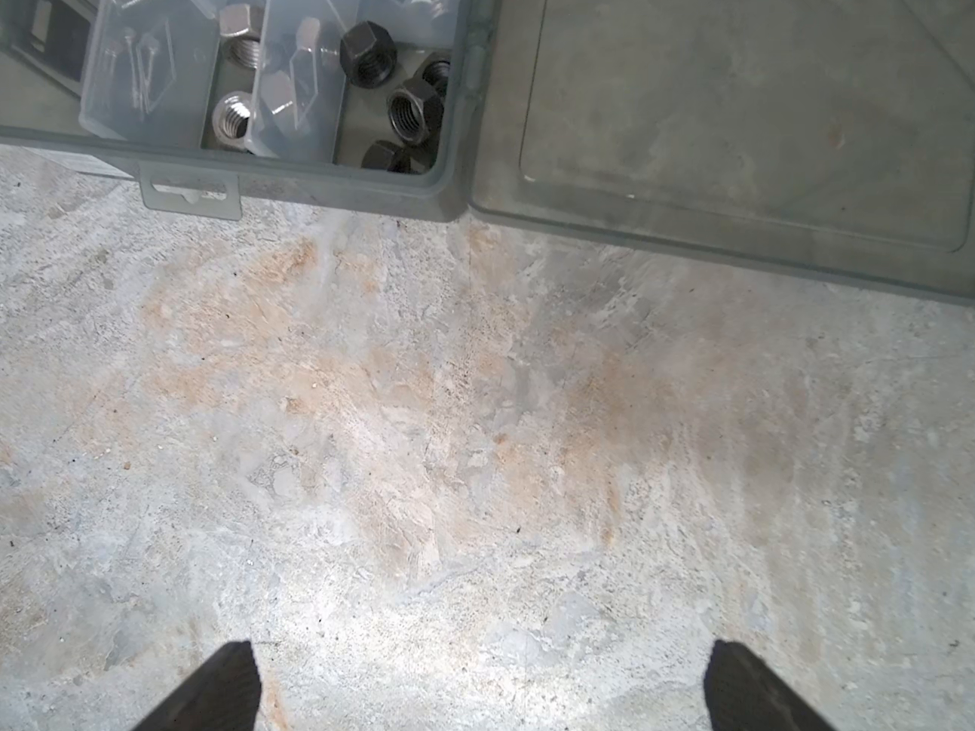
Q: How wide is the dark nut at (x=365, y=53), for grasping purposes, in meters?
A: 0.023 meters
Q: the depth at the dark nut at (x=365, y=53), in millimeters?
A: 205 millimeters
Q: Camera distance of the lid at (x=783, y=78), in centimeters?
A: 19.9 centimeters
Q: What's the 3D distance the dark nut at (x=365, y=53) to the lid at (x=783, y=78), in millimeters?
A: 166 millimeters
